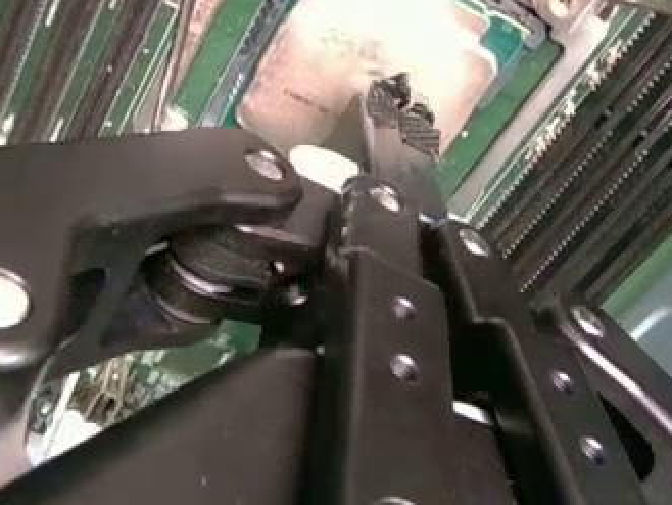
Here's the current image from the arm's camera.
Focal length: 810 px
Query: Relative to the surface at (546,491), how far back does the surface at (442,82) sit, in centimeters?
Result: Roughly 7.6 centimeters farther from the camera.
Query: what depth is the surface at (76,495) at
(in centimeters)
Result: I'd say 6.2 centimeters.
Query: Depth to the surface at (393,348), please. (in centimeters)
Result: Maybe 8.6 centimeters.
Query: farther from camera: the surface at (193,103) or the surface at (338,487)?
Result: It would be the surface at (193,103).
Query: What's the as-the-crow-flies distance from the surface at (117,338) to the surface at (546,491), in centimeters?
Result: Just about 5.5 centimeters.
